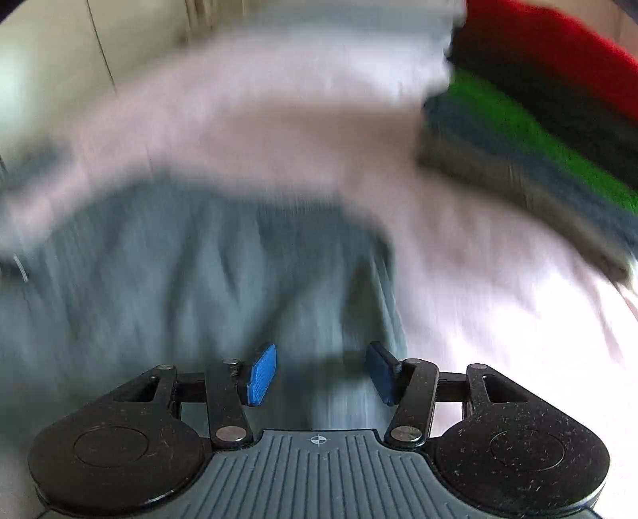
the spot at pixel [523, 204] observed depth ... 23.0cm
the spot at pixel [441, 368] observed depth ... 14.9cm
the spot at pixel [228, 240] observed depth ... 21.8cm
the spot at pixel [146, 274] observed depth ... 20.1cm
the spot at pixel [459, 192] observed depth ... 25.0cm
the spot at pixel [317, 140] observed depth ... 32.0cm
